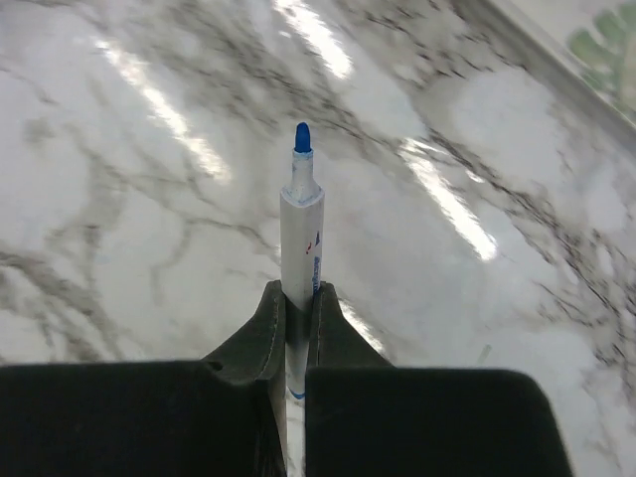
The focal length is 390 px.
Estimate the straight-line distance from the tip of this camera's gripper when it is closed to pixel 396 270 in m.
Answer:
0.077

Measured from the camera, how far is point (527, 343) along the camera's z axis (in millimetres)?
214

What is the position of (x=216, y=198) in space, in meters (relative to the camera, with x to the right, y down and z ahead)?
(-0.056, -0.023, 0.208)

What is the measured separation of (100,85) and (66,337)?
5.94 inches

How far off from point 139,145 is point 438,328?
18.9 cm

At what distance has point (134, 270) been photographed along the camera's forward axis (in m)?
0.223

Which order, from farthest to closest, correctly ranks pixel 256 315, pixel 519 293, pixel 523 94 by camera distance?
pixel 519 293, pixel 523 94, pixel 256 315

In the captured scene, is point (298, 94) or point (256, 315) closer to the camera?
point (256, 315)

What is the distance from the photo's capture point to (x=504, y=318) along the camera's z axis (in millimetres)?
212

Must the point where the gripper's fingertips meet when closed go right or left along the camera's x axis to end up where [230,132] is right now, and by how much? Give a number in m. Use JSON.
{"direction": "left", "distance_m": 0.040}

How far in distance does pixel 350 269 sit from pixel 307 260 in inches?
3.96

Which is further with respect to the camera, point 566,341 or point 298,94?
point 566,341

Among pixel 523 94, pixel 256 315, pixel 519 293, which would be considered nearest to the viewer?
pixel 256 315

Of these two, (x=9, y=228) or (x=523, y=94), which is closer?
(x=523, y=94)

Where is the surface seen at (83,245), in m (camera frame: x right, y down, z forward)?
(-0.136, 0.003, 0.222)

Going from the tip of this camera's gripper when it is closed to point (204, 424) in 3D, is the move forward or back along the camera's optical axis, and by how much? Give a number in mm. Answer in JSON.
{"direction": "back", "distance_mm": 109}

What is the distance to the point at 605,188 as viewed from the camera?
0.191 meters

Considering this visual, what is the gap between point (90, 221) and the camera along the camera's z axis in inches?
8.57

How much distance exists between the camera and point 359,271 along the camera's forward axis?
0.695 ft

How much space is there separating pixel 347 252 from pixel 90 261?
0.148 metres

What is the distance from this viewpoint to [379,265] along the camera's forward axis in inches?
8.28

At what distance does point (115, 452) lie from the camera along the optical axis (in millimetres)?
30

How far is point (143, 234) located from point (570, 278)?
9.15 inches

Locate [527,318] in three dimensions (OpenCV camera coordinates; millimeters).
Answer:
(112, 42, 211)

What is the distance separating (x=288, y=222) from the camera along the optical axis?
105mm

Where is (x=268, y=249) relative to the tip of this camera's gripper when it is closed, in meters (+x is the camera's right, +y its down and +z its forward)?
(-0.022, -0.015, 0.064)

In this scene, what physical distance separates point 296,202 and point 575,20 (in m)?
0.161
